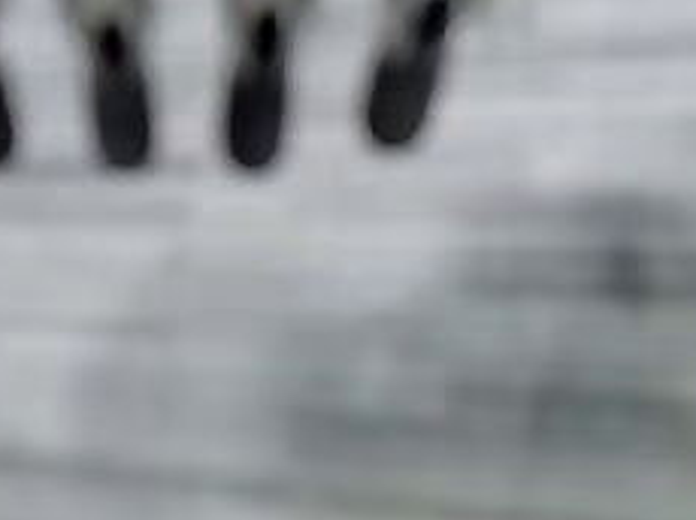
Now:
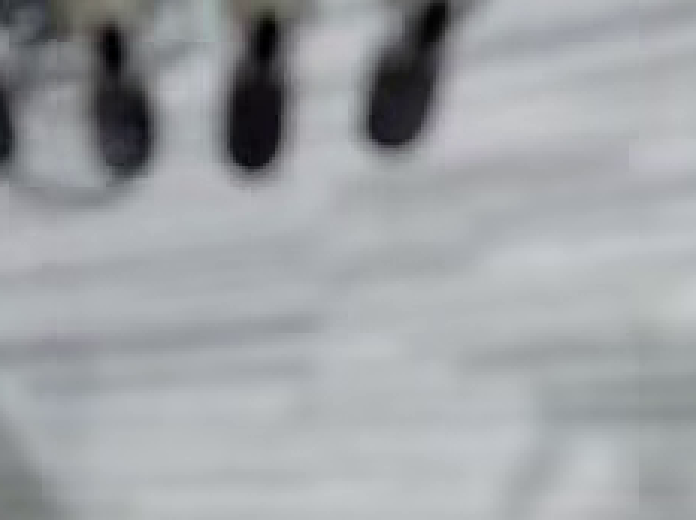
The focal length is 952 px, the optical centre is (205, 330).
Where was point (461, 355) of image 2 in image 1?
[344, 212]
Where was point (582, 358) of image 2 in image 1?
[469, 224]
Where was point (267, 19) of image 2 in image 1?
on the gripper
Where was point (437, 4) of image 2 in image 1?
on the gripper
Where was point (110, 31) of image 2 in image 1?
on the gripper
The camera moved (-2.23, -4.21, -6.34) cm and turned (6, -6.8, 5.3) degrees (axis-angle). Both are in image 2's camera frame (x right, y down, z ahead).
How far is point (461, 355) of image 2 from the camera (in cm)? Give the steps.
Same point in image 1: (344, 212)
Lens distortion: small
With the camera's turn undone = (344, 212) rotated by (-6, 6.8, -5.3) degrees = (453, 293)
Parallax in y = 293 - 355 = -62 px
Pixels from centre = 293 - 330 = -37 px
Depth = (focal length * move down - pixels from centre * move ahead) / parallax = (952 * (-4.21) - (-37) * (-6.34)) / (-62) = (-4007.92 - 234.58) / (-62) = -4242.5 / (-62) = 68.4 cm
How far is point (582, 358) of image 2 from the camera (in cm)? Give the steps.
Same point in image 1: (469, 224)
Lens distortion: small
With the camera's turn undone = (469, 224) rotated by (-6, 6.8, -5.3) degrees = (586, 292)
Parallax in y = 292 - 358 = -66 px
Pixels from centre = 292 - 330 = -38 px
Depth = (focal length * move down - pixels from centre * move ahead) / parallax = (952 * (-4.21) - (-38) * (-6.34)) / (-66) = (-4007.92 - 240.92) / (-66) = -4248.84 / (-66) = 64.4 cm
